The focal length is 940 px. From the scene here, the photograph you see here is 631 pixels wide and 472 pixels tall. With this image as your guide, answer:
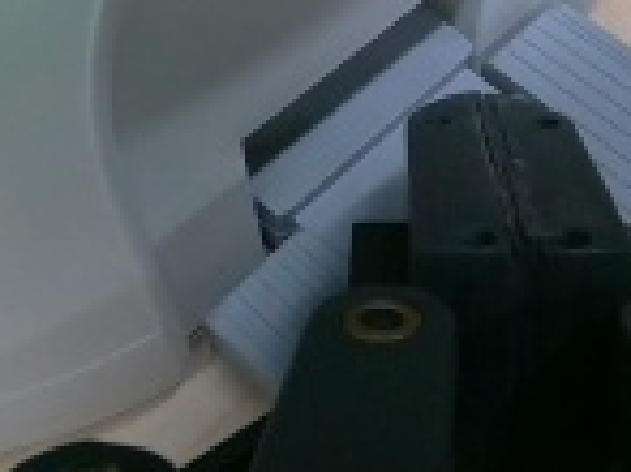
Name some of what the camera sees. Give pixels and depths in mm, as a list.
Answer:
- pedal (611, 122): 121 mm

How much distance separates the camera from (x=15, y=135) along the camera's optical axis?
0.217ft

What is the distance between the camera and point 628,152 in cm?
11.9

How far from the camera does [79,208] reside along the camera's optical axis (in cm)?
7.6

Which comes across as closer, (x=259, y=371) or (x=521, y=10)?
(x=259, y=371)

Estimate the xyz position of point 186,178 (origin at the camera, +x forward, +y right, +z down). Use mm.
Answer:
(96, -13, -6)

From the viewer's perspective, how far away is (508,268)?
76 millimetres

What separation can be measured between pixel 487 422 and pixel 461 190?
21mm

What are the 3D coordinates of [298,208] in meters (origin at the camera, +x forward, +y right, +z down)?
(0.118, -0.002, -0.004)

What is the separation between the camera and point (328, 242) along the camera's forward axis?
11.6cm

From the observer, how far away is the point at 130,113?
0.080m

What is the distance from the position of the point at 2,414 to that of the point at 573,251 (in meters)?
0.063

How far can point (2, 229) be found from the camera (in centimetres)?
7.5

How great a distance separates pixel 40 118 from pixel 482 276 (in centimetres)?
3.6

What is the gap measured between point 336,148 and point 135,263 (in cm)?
4.0

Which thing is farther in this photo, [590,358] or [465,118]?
[465,118]

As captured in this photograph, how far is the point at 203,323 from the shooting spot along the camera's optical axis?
117 millimetres
